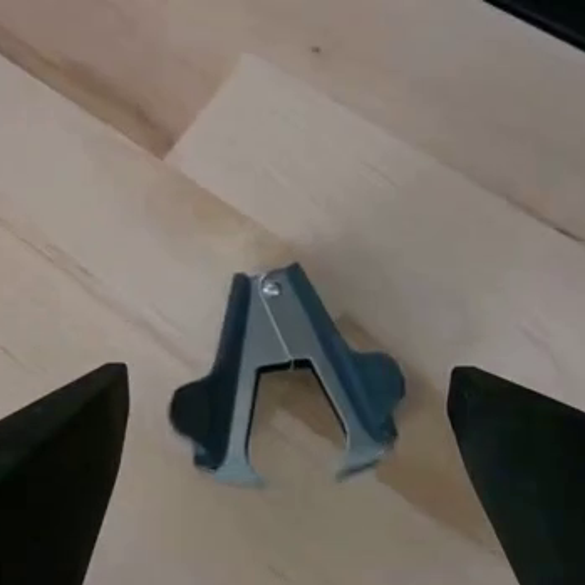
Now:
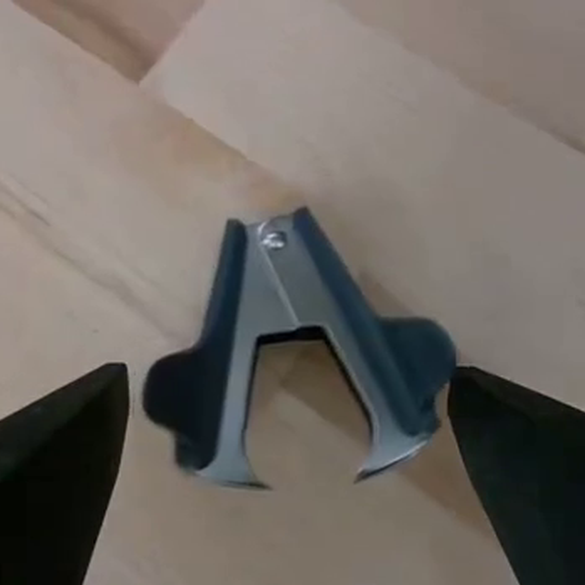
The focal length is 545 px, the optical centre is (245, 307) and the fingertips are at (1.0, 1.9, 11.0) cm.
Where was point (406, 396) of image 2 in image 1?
[371, 414]
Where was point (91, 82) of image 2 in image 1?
[124, 160]
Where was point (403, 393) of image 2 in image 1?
[368, 411]
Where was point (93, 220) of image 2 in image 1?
[126, 272]
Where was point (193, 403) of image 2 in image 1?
[208, 418]
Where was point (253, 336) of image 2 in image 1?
[255, 366]
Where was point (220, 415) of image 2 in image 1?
[229, 428]
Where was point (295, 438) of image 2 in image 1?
[290, 447]
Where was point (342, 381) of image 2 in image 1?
[326, 402]
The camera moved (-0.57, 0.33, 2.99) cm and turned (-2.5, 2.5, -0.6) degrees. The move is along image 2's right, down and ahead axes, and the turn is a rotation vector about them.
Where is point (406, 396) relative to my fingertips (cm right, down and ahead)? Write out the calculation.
In image 1: (371, 414)
Lens distortion: small
Corrected for the turn = (371, 414) rotated by (2.5, -2.5, 0.6) degrees = (344, 390)
Parallax in x = 344 - 406 = -62 px
Pixels from centre = 344 - 245 = 99 px
Depth = (focal length × move right - pixels from centre × move ahead) / parallax = (545 × (-0.57) - 99 × 2.99) / (-62) = (-310.65 - 296.01) / (-62) = -606.66 / (-62) = 9.8 cm
Right of the camera = (x - centre x) × depth / focal length = (406 - 245) × 9.8 / 545 = 2.9 cm
Down from the camera = (y - centre y) × depth / focal length = (396 - 307) × 9.8 / 545 = 1.6 cm
Offset = (right, down, depth) - fingertips = (2.9, 1.6, 9.8) - (1.0, 1.9, 11.0) = (1.9, -0.3, -1.2) cm
Is that point where the fingertips would close? yes
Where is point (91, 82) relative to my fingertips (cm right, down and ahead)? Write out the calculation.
In image 1: (124, 160)
Lens distortion: small
Corrected for the turn = (124, 160) rotated by (2.5, -2.5, 0.6) degrees = (99, 131)
Parallax in y = 131 - 82 = 49 px
Pixels from centre = 131 - 307 = -176 px
Depth = (focal length × move down - pixels from centre × move ahead) / parallax = (545 × 0.33 - (-176) × 2.99) / 49 = (179.85 - (-526.24)) / 49 = 706.09 / 49 = 14.4 cm
Right of the camera = (x - centre x) × depth / focal length = (91 - 245) × 14.4 / 545 = -4.1 cm
Down from the camera = (y - centre y) × depth / focal length = (82 - 307) × 14.4 / 545 = -5.9 cm
Offset = (right, down, depth) - fingertips = (-4.1, -5.9, 14.4) - (1.0, 1.9, 11.0) = (-5.1, -7.8, 3.4) cm
Is that point where the fingertips would close? no
